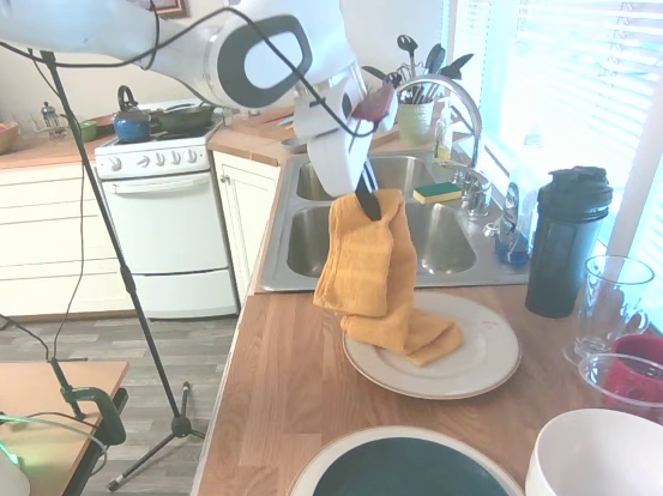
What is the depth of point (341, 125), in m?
0.548
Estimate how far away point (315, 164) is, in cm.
56.8
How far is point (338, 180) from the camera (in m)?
0.570
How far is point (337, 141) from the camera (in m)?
0.545
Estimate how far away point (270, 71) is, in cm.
50.7
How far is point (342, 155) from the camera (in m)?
0.550
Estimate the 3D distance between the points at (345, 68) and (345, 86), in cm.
2.3
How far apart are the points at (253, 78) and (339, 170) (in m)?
0.143
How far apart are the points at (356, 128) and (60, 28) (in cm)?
35.5
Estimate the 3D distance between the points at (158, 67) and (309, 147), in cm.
21.4
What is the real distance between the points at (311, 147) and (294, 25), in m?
0.130
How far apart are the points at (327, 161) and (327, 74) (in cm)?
9.9
